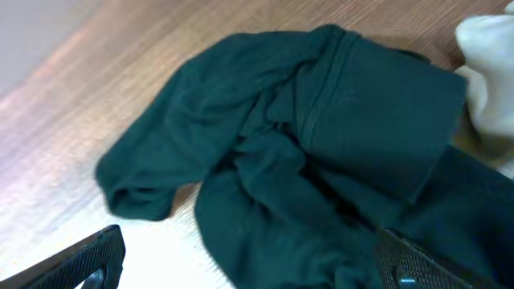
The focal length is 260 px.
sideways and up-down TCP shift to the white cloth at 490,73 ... right by 15 cm; up by 4 cm
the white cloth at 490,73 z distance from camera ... 17 cm
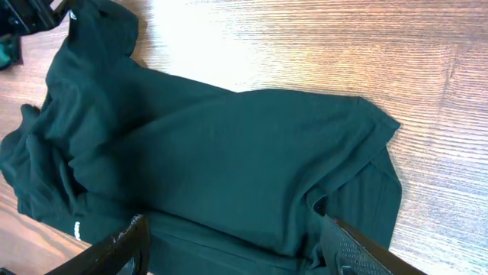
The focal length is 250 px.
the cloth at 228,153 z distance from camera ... 30 cm
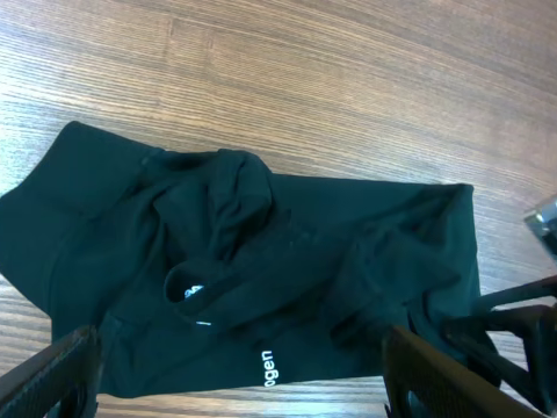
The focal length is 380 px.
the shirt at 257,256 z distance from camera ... 28 cm
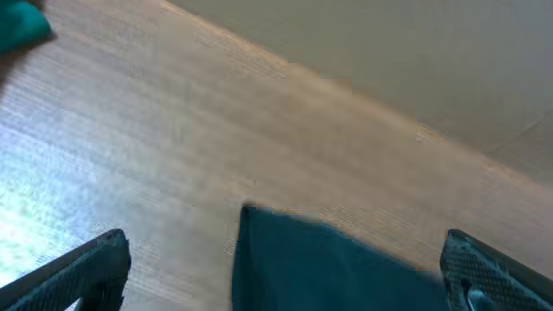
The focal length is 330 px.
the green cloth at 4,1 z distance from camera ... 23 cm
